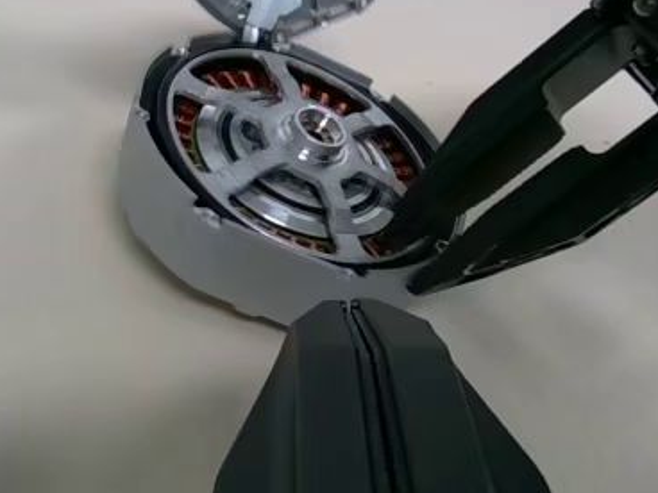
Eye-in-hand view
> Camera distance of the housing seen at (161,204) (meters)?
Approximately 0.169 m.
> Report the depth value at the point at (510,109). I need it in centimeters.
Estimated at 15.8 cm.
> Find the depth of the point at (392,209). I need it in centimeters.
It's roughly 18.9 cm from the lens.
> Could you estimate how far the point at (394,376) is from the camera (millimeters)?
It's 71 mm away.
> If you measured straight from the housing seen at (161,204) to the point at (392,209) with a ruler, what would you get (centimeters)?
approx 6.0 cm
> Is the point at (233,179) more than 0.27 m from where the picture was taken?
no
